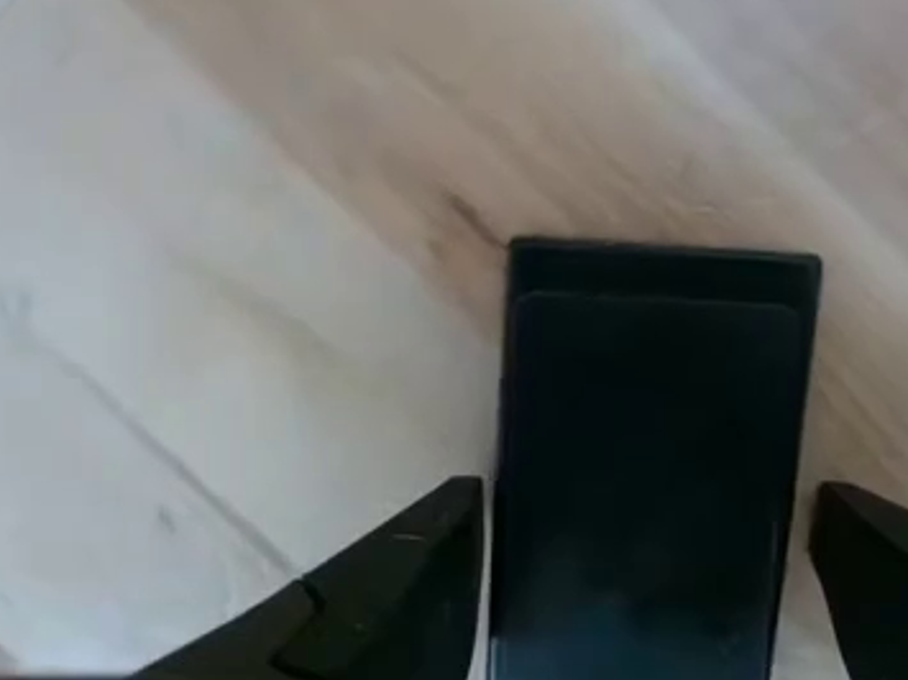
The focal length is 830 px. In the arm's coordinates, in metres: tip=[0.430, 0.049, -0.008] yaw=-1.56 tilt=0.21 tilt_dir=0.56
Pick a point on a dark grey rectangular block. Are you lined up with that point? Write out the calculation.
Dark grey rectangular block: pixel (648, 510)
Going straight down, the gripper lands at: (653, 511)
Gap right in the picture ≈ -0.001 m
Gap up in the picture ≈ 0.003 m
Picture right, in the arm's axes = (cos(yaw), sin(yaw)) = (cos(-1.56), sin(-1.56)) = (0.011, -1.000)
Picture up, in the arm's axes = (-sin(yaw), cos(yaw)) = (1.000, 0.011)
Move = gap right × picture right + gap up × picture up = -0.001 × (0.011, -1.000) + 0.003 × (1.000, 0.011) = (0.003, 0.001) m
Goal = tip + move = (0.430, 0.049) + (0.003, 0.001) = (0.433, 0.050) m
Length of the move = √(0.003² + 0.001²) = 0.003 m
Lined up (within 0.02 m)? 0.003 < 0.02, so yes
